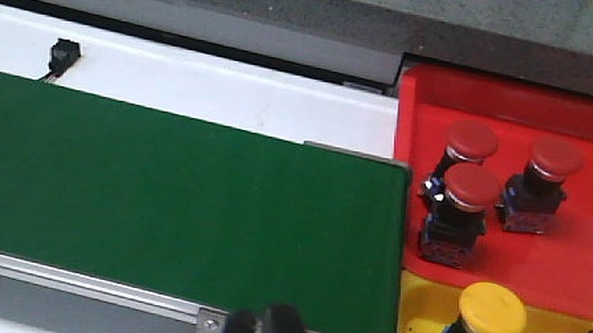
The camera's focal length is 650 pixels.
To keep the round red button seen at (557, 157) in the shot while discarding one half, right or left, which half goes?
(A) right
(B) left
B
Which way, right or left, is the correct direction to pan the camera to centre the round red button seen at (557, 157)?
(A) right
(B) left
A
